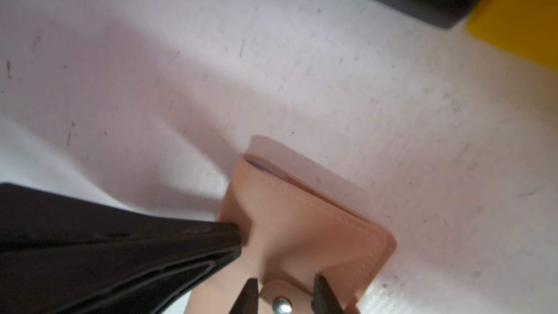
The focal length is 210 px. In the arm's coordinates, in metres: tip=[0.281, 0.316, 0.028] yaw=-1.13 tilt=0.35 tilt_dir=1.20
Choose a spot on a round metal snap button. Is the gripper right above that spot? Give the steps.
Round metal snap button: at (282, 307)
Where the gripper would land: (292, 277)
Offset right in the image ≈ -0.003 m
Offset up in the image ≈ -0.009 m
Image right, in the arm's axes = (cos(yaw), sin(yaw)) = (cos(-1.13), sin(-1.13)) = (0.427, -0.904)
Image up, in the arm's axes = (-sin(yaw), cos(yaw)) = (0.904, 0.427)
Move = offset right × image right + offset up × image up = -0.003 × (0.427, -0.904) + (-0.009) × (0.904, 0.427) = (-0.009, -0.001) m
Target = tip + move = (0.281, 0.316) + (-0.009, -0.001) = (0.272, 0.315) m
Length of the move = √((-0.009)² + (-0.001)²) = 0.009 m
Lined up (within 0.02 m)? 0.009 < 0.02, so yes
